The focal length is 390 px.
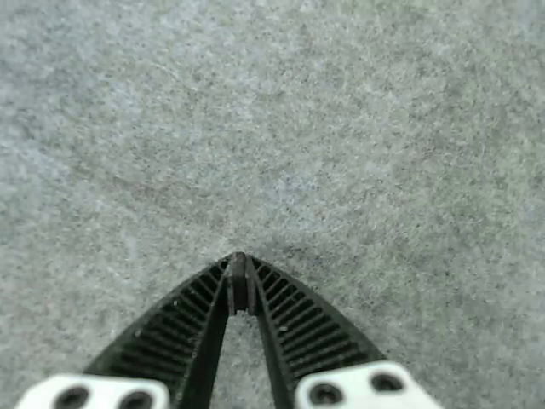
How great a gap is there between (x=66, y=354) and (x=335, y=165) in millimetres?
118

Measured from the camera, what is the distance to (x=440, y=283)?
0.495 ft

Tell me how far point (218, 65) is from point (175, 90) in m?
0.019

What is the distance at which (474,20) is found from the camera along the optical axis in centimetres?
15.8

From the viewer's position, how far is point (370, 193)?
150 millimetres

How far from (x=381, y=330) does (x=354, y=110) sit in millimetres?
85

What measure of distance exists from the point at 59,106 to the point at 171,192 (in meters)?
0.050

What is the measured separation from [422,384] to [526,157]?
99mm

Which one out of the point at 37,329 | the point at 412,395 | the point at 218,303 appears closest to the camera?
the point at 412,395

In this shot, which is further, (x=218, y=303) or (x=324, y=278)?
(x=324, y=278)

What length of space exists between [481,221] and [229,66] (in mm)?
115

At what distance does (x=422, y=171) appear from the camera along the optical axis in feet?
0.499

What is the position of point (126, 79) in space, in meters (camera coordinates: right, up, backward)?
(-0.050, 0.044, -0.142)

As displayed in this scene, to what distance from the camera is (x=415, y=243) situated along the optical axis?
150 mm

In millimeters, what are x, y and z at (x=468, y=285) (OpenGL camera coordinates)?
(80, -33, -152)

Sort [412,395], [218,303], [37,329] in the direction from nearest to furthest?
[412,395], [218,303], [37,329]

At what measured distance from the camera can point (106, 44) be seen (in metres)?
0.142

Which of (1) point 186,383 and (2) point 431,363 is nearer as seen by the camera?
(1) point 186,383

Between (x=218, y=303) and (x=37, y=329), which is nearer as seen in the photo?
(x=218, y=303)

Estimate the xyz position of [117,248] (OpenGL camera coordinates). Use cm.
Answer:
(-5.3, -1.7, -13.9)

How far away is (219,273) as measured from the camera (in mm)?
121

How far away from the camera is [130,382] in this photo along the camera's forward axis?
0.073 m

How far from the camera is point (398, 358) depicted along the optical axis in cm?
14.8
